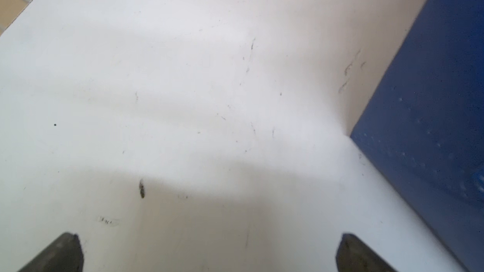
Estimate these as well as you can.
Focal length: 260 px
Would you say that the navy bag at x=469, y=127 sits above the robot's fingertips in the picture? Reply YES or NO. YES.
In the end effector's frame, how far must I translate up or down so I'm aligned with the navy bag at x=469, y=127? 42 millimetres up.
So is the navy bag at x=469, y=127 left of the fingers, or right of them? right
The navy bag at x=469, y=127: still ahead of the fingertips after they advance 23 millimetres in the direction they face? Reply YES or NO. NO.
